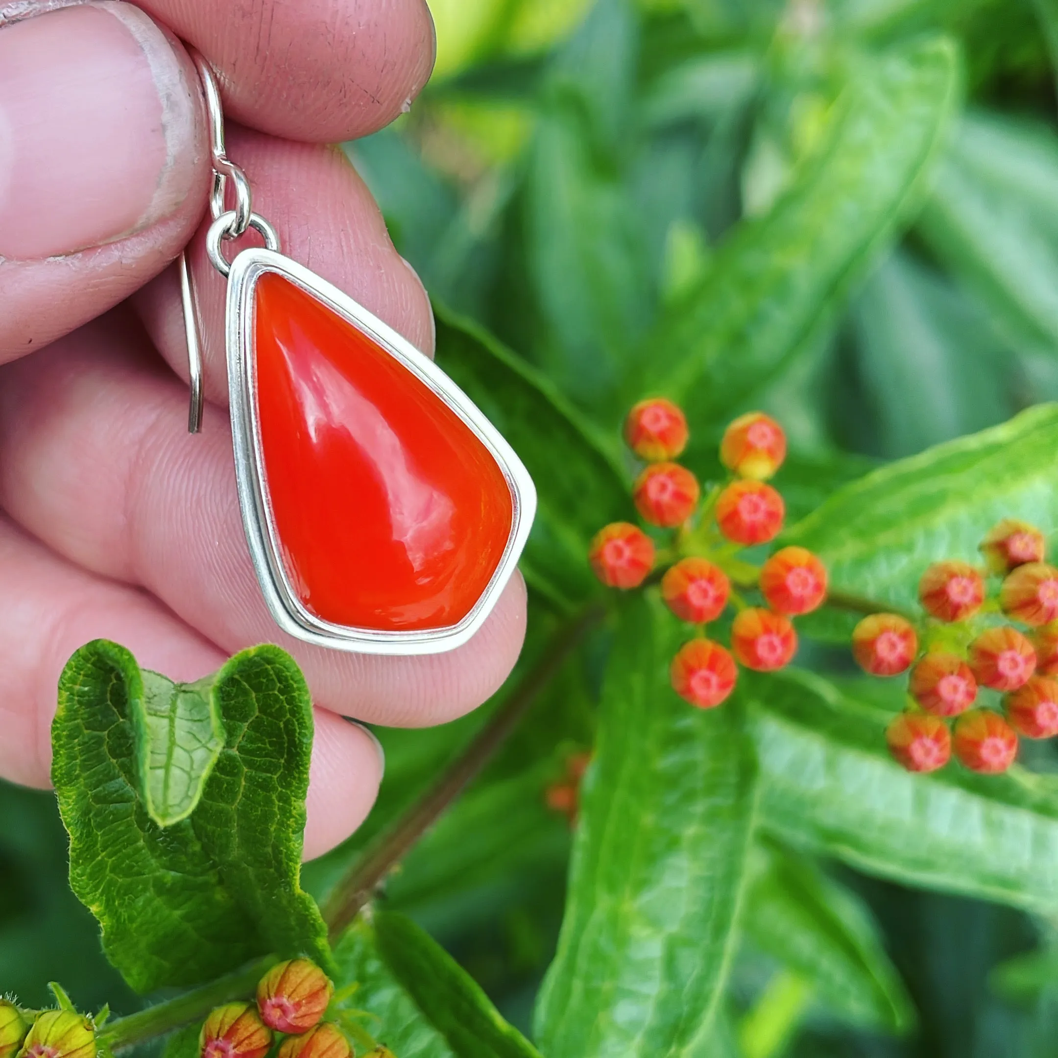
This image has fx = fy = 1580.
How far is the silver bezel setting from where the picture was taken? 12 centimetres
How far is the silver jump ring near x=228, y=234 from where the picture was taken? 12 centimetres
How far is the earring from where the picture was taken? 11 centimetres
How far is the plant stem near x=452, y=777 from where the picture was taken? 12 centimetres
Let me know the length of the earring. 5 centimetres
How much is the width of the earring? 2 centimetres
